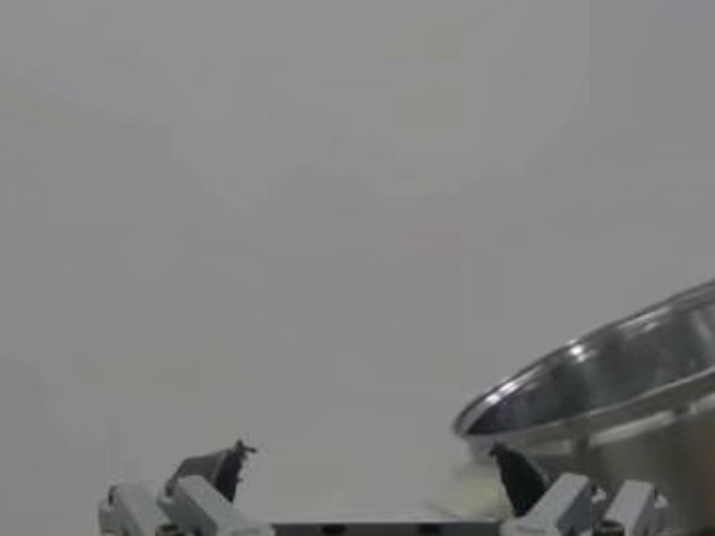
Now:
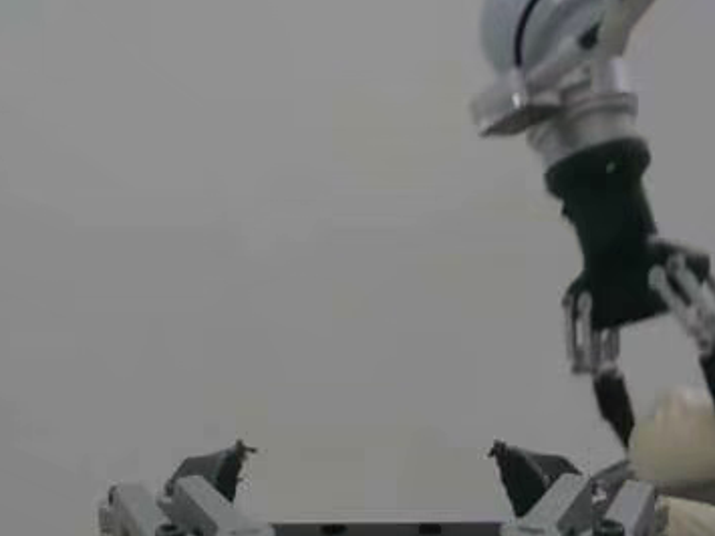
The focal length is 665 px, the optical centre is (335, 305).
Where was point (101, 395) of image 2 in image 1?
[53, 307]
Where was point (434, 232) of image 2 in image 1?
[382, 136]
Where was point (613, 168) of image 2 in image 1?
moved
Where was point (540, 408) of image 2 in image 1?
[488, 307]
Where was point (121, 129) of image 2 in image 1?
[56, 32]
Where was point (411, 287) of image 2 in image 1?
[361, 191]
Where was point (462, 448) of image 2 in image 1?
[412, 347]
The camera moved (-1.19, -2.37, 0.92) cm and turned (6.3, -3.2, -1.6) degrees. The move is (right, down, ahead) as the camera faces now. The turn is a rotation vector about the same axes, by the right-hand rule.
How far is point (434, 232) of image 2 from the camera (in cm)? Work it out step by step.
Same point in image 1: (382, 136)
Lens distortion: small
With the camera's turn undone = (382, 136) rotated by (-6.3, 3.2, 1.6) degrees = (422, 213)
Disparity in y = 213 - 232 = -19 px
Pixels from centre = 213 - 305 = -92 px
Depth = (focal length * move down - pixels from centre * move ahead) / disparity = (665 * (-2.37) - (-92) * 0.92) / (-19) = (-1576.05 - (-84.64)) / (-19) = -1491.41 / (-19) = 78.5 cm
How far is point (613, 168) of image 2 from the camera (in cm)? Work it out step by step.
Same point in image 1: it moved, so can't triangulate
Depth ≈ 39.8 cm
